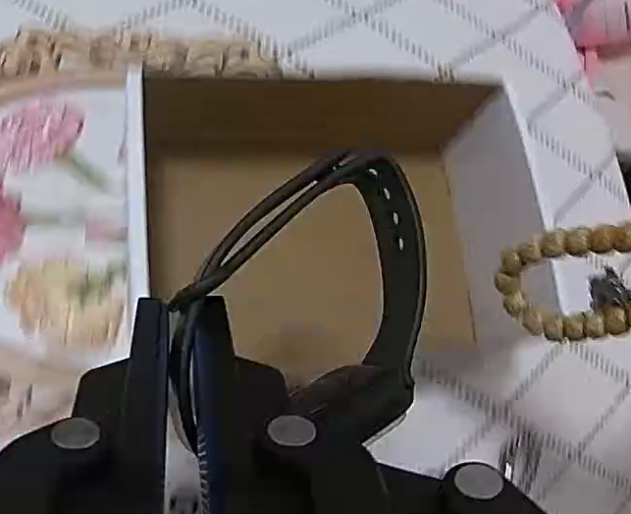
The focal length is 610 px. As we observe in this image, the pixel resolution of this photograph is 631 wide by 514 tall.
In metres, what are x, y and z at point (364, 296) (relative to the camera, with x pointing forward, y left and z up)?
(0.294, -0.024, -0.019)

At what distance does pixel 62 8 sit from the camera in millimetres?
287

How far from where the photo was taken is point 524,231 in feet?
0.88

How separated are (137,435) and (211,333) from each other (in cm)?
3.3

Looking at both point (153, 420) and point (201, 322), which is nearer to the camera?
point (153, 420)

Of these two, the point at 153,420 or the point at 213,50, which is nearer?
the point at 153,420

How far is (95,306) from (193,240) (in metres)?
0.05

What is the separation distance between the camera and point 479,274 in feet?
0.99

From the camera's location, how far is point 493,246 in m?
0.29

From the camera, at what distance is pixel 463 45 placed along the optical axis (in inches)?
14.53

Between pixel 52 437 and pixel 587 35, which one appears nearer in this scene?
pixel 52 437

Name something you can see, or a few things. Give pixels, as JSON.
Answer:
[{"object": "bead bracelet", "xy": [622, 275]}, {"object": "black watch", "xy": [367, 265]}]

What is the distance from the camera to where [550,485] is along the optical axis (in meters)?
0.30

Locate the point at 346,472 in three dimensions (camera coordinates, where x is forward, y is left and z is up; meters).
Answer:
(0.080, -0.005, -0.030)

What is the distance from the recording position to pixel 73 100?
27.5cm

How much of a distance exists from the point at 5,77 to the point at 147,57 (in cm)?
7.6

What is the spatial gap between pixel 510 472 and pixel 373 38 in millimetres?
258

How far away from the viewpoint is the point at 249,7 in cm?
32.5
